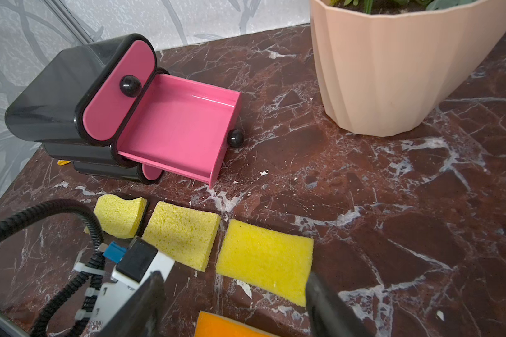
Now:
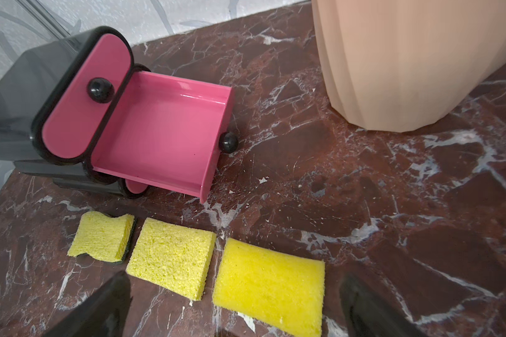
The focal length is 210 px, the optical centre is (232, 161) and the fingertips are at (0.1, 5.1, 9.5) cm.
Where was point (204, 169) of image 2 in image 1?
[213, 159]
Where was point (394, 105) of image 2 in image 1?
[375, 113]
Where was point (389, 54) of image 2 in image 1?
[368, 71]
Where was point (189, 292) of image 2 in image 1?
[195, 263]
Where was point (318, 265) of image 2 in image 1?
[308, 241]
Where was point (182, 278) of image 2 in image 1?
[189, 252]
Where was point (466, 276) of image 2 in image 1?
[429, 253]
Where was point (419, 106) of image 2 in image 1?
[394, 115]
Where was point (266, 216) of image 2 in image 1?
[265, 202]
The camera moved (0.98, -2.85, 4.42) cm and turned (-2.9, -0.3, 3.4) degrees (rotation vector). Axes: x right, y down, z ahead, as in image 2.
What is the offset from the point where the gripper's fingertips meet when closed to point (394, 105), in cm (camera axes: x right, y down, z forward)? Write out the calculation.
In image 1: (375, 113)
Lens distortion: small
With the camera's turn undone = (375, 113) rotated by (2.9, 0.3, -3.4) degrees = (375, 93)
Shift in x = 375 - 394 = -19 px
Pixels from centre = 375 - 232 = 143 px
Depth = (focal length * move right - pixels from centre * move ahead) / shift = (210 * 0.98 - 143 * 4.42) / (-19) = (205.8 - 632.06) / (-19) = -426.26 / (-19) = 22.4 cm
Right of the camera ~ 17.4 cm
Down from the camera ~ -5.5 cm
Offset = (right, down, depth) - fingertips = (17.4, -5.5, 22.4) - (0.1, 5.1, 9.5) = (17.3, -10.6, 12.9) cm
Would the fingertips close on that exact spot? no
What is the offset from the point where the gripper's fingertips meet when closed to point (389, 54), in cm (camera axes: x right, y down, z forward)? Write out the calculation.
In image 1: (368, 71)
Lens distortion: small
With the camera's turn undone = (368, 71) rotated by (2.9, 0.3, -3.4) degrees = (367, 50)
Shift in x = 367 - 389 = -22 px
Pixels from centre = 367 - 232 = 135 px
Depth = (focal length * move right - pixels from centre * move ahead) / shift = (210 * 0.98 - 135 * 4.42) / (-22) = (205.8 - 596.7) / (-22) = -390.9 / (-22) = 17.8 cm
Right of the camera ~ 13.4 cm
Down from the camera ~ -8.5 cm
Offset = (right, down, depth) - fingertips = (13.4, -8.5, 17.8) - (0.1, 5.1, 9.5) = (13.3, -13.6, 8.3) cm
Would the fingertips close on that exact spot? no
